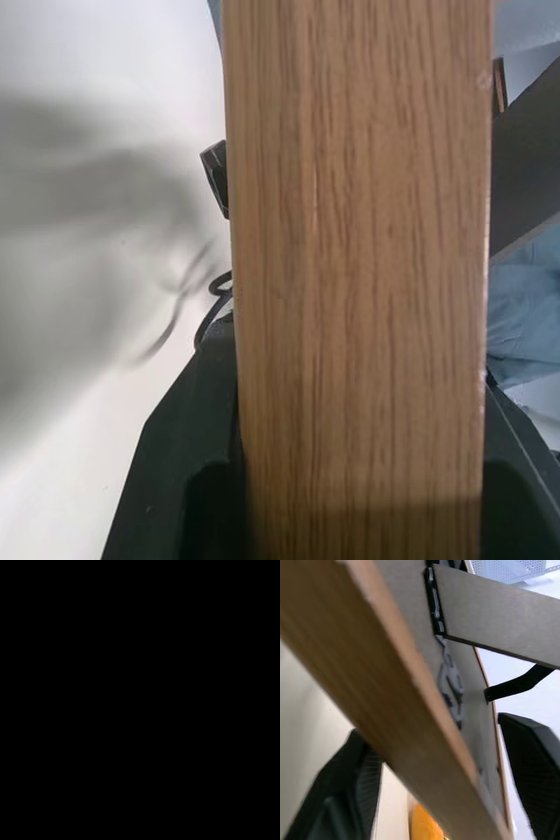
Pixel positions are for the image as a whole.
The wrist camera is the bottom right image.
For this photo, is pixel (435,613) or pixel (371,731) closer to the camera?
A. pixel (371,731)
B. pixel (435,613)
A.
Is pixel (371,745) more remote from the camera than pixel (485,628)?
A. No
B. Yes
A.
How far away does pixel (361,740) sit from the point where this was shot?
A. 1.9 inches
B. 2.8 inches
B.
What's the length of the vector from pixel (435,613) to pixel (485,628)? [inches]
0.8 inches
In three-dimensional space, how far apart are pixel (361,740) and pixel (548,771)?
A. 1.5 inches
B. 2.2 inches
B.
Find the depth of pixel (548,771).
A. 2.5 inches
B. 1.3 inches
A.
